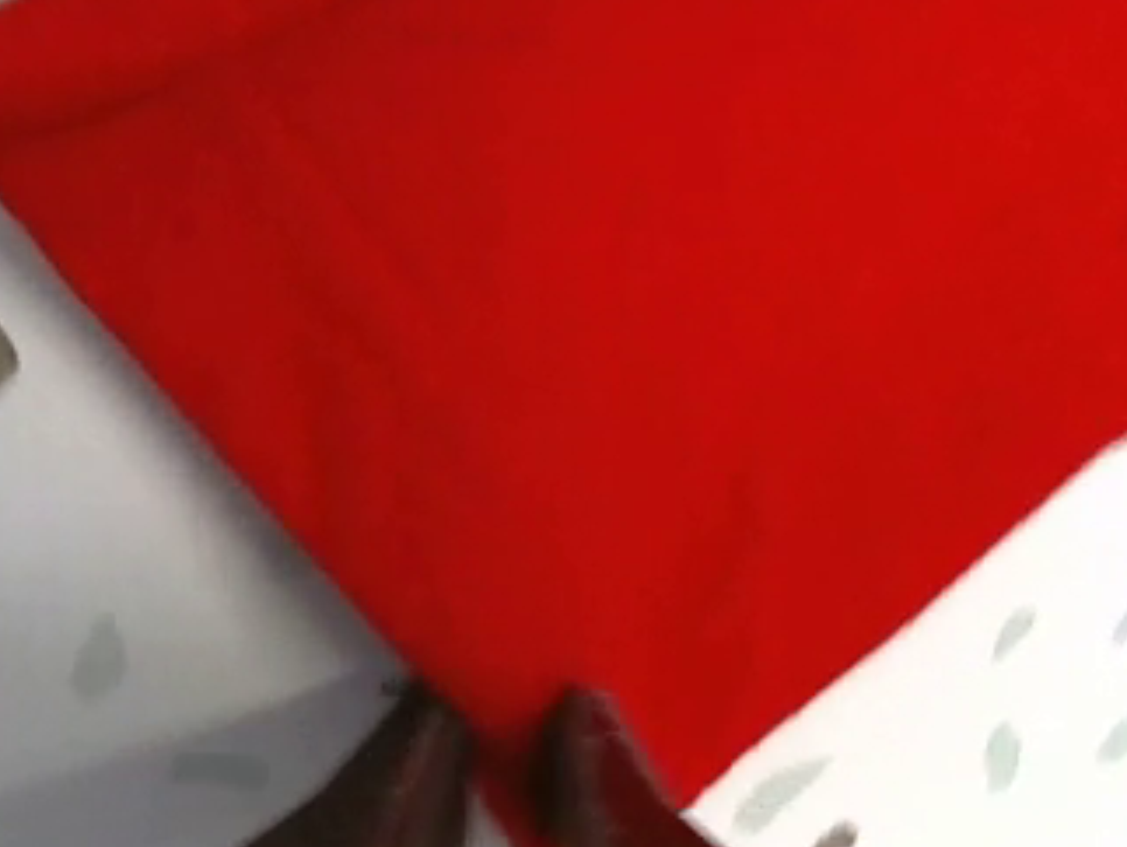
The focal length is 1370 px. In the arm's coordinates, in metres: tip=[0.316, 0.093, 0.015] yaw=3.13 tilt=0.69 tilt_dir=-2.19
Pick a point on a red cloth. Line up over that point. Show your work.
Red cloth: pixel (659, 190)
Where the gripper would land: (509, 707)
Gap right in the picture ≈ 0.019 m
Gap up in the picture ≈ 0.054 m
Picture right, in the arm's axes = (cos(yaw), sin(yaw)) = (cos(3.13), sin(3.13)) = (-1.000, 0.012)
Picture up, in the arm's axes = (-sin(yaw), cos(yaw)) = (-0.012, -1.000)
Move = gap right × picture right + gap up × picture up = 0.019 × (-1.000, 0.012) + 0.054 × (-0.012, -1.000) = (-0.020, -0.054) m
Goal = tip + move = (0.316, 0.093) + (-0.020, -0.054) = (0.296, 0.039) m
Distance to move = √((-0.020)² + (-0.054)²) = 0.058 m
Lined up before moving (within 0.02 m)? 0.058 ≥ 0.02, so no
